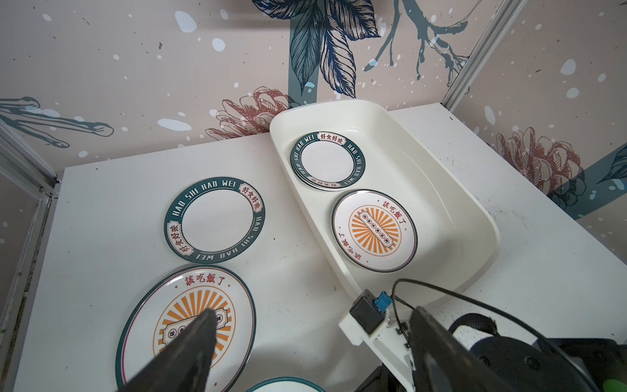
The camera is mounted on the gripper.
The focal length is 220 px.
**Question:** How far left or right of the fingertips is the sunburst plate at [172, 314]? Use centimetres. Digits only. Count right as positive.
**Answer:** -20.9

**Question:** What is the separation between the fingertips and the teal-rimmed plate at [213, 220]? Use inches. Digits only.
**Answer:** 15.4

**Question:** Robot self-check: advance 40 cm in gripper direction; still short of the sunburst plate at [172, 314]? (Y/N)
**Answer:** N

